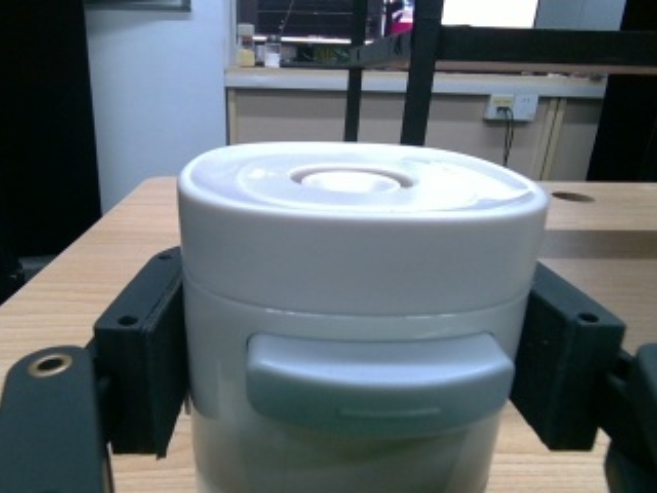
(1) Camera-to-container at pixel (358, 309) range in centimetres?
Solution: 6.2cm
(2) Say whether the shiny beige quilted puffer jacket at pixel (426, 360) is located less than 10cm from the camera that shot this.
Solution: I don't see the shiny beige quilted puffer jacket anywhere in the frame.
